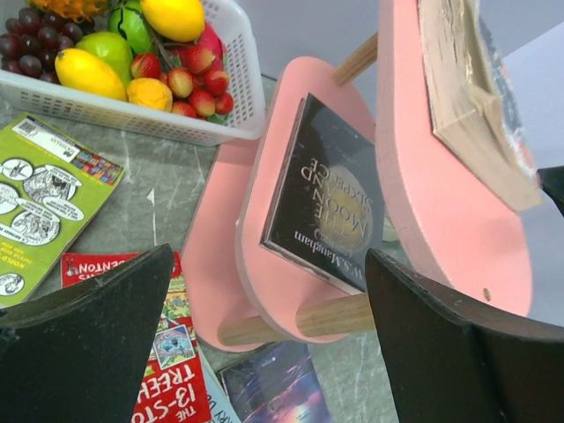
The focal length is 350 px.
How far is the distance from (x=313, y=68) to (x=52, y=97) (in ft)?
1.069

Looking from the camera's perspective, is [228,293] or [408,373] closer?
[408,373]

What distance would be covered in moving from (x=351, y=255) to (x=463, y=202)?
15.9 centimetres

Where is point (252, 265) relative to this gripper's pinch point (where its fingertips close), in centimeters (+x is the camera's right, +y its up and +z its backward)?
(-2.0, -3.0, -16.8)

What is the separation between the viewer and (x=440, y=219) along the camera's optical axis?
200 mm

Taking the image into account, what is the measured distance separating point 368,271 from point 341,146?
1.015ft

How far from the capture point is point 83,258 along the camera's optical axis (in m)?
0.377

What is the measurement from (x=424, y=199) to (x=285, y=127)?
245mm

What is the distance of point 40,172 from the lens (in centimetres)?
38.2

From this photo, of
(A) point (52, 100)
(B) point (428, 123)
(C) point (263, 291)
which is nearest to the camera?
(B) point (428, 123)

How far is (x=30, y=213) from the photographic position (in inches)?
14.05

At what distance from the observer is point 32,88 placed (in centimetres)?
34.5

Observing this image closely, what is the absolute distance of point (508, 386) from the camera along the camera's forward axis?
0.058 metres

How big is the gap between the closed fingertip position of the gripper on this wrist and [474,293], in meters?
0.130

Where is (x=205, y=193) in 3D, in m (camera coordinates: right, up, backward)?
(-0.111, 0.030, -0.511)

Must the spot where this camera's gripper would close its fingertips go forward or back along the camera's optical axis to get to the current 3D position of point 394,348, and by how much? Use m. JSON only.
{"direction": "back", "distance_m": 0.038}

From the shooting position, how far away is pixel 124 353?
0.345 ft

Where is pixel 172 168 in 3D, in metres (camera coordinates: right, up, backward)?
(-0.164, 0.068, -0.520)

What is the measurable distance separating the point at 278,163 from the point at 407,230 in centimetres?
21.3

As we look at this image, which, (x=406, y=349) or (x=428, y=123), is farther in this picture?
(x=428, y=123)

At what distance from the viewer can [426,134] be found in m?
0.227

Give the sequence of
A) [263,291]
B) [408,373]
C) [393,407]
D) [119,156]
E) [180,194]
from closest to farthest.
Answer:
[408,373]
[263,291]
[119,156]
[180,194]
[393,407]

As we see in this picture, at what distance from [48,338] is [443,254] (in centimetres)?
18.3

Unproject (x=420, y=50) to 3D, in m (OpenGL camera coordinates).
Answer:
(0.111, 0.129, -0.270)

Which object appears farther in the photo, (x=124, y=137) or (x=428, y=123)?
(x=124, y=137)

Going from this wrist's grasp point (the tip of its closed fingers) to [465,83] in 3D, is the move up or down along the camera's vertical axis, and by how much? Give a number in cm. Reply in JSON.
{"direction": "up", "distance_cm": 10.5}

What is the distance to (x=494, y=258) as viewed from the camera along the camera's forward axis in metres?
0.231
